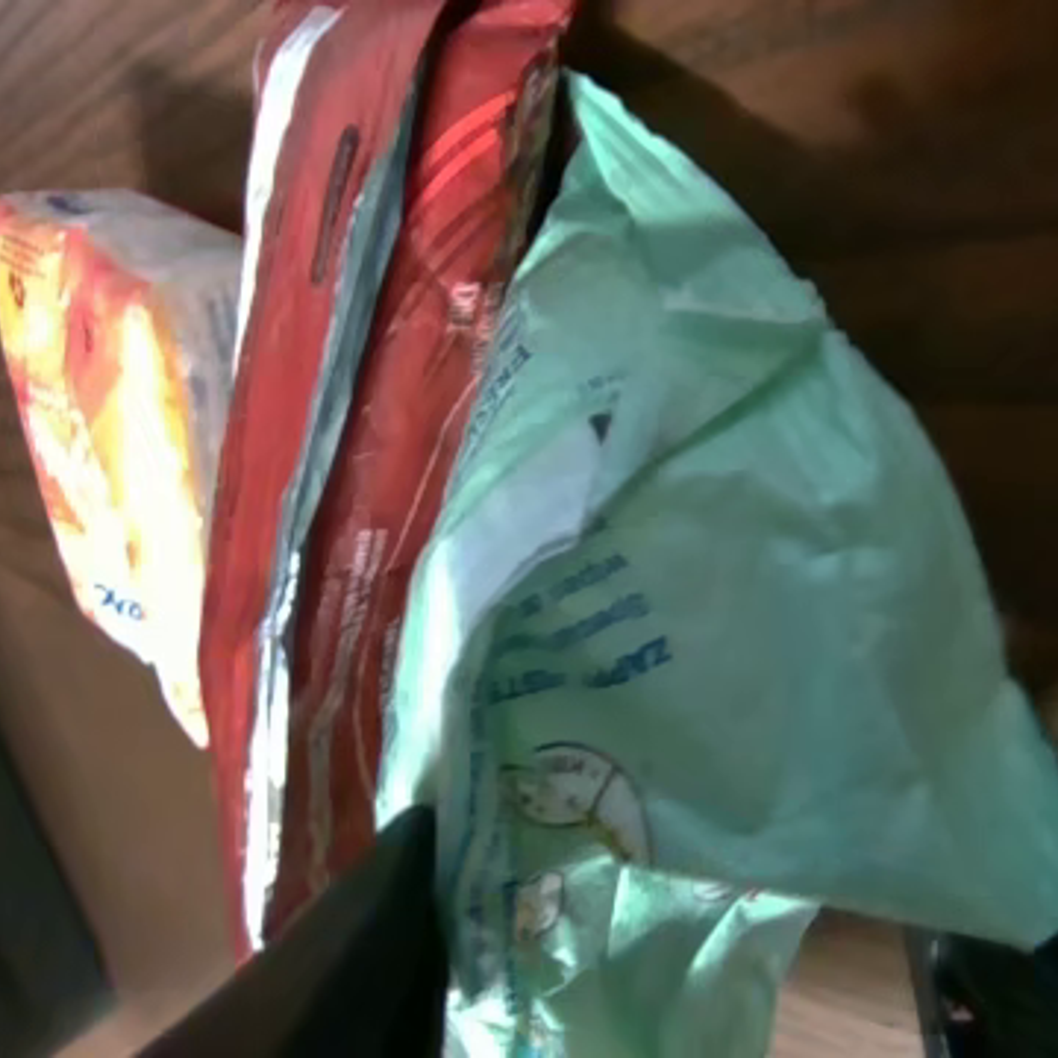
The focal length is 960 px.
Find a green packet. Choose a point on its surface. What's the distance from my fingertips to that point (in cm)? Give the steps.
Where the fingertips would meet: pixel (647, 875), depth ~ 9.5 cm
Green packet: pixel (712, 724), depth ~ 6.5 cm
Ahead = object depth - fingertip depth = 6.5 - 9.5 = -3.0 cm
Right of the fingertips ~ 0.5 cm
Down from the fingertips ~ -2.1 cm
Distance = sqrt(ahead**2 + right**2 + down**2) = sqrt((-3.0)**2 + 0.5**2 + (-2.1)**2) = 3.7 cm
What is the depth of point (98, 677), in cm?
25.9
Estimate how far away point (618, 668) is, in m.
0.067
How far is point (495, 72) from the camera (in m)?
0.083
